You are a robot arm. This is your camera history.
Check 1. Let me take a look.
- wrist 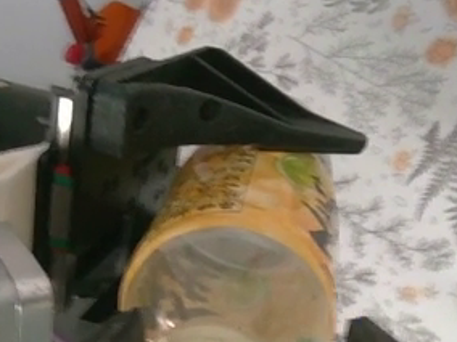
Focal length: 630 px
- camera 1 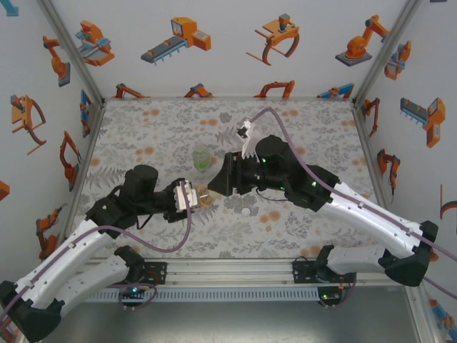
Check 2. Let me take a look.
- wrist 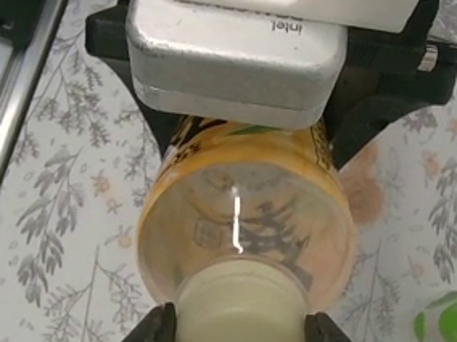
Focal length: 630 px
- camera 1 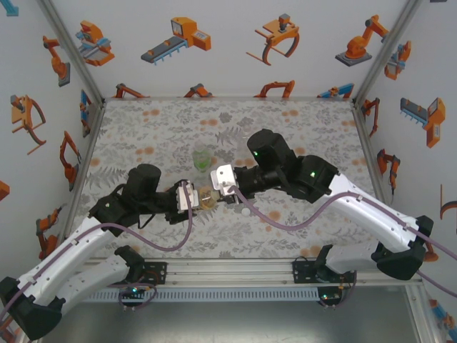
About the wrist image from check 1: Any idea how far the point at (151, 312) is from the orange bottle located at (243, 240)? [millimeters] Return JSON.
{"estimate_mm": 33}
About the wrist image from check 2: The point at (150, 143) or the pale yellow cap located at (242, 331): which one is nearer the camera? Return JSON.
{"estimate": "pale yellow cap located at (242, 331)"}
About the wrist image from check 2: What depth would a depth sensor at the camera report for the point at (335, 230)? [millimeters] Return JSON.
{"estimate_mm": 168}
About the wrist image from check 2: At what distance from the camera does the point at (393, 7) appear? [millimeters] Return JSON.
{"estimate_mm": 124}
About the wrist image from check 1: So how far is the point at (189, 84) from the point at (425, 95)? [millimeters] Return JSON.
{"estimate_mm": 268}
